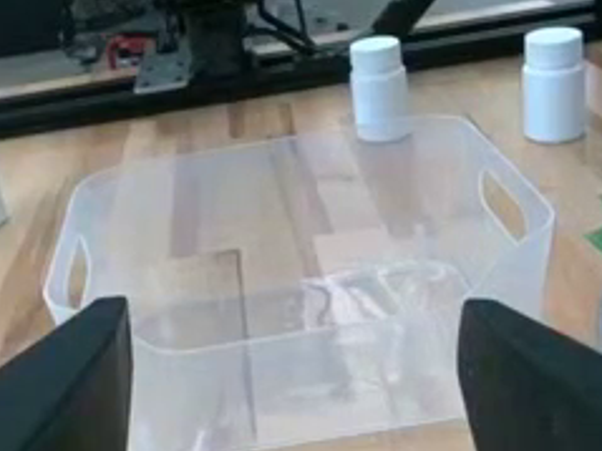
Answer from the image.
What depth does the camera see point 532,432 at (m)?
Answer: 0.089 metres
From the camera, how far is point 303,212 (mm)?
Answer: 510 millimetres
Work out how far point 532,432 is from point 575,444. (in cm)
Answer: 0.8 centimetres
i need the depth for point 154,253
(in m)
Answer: 0.488 metres
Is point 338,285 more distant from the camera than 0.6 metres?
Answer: no
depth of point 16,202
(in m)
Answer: 0.647 metres
